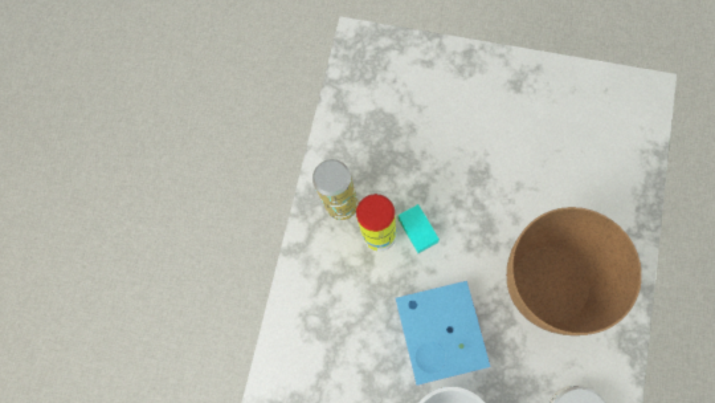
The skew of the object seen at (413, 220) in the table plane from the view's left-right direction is 62 degrees.
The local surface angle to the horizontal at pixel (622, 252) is 86 degrees.
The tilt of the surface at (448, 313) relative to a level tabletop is 0 degrees.
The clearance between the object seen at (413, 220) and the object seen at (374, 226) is 0.011 meters.
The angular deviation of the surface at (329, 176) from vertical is 90 degrees.
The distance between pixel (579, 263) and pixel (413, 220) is 0.264 meters.
